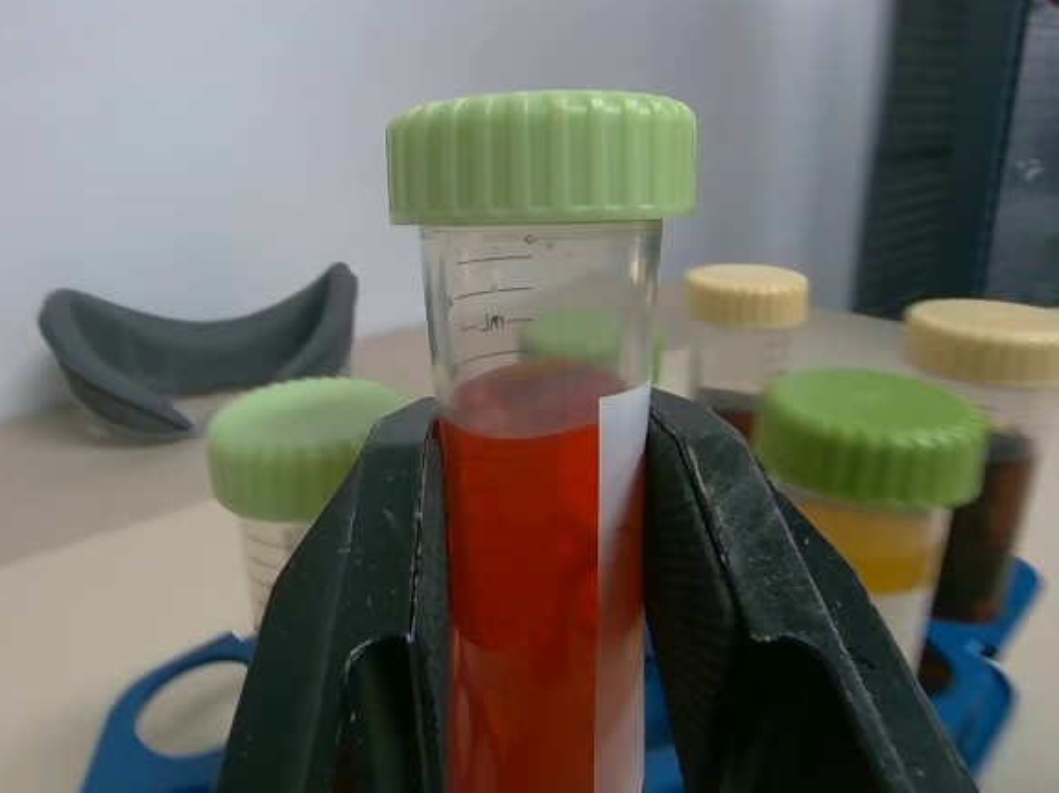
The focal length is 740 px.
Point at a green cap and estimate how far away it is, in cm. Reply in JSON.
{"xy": [515, 157], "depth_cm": 6.6}
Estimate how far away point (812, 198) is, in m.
0.93
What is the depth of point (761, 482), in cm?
7.0
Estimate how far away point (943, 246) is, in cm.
97.0
